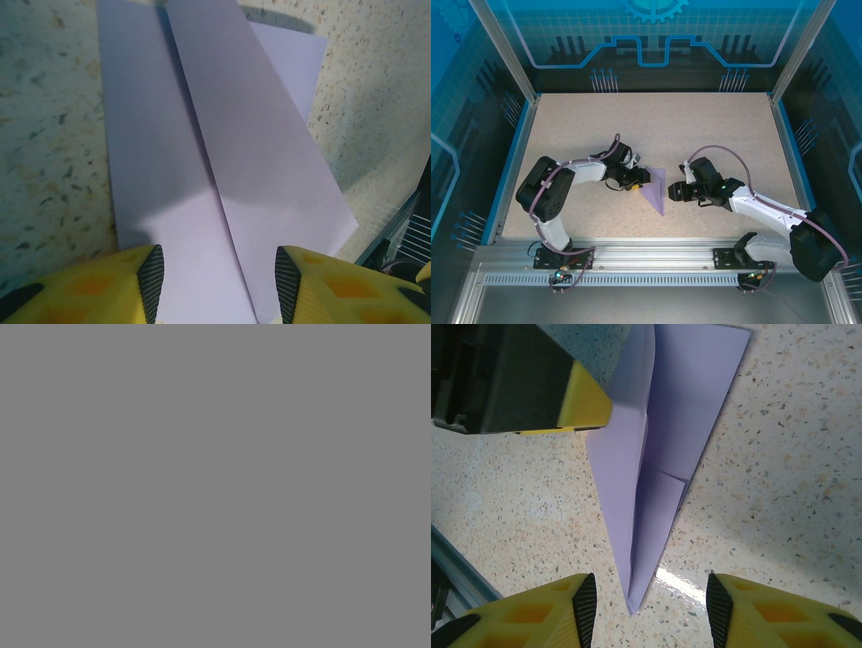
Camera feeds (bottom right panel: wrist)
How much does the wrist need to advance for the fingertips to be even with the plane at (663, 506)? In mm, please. 89 mm
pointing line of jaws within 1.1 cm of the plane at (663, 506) no
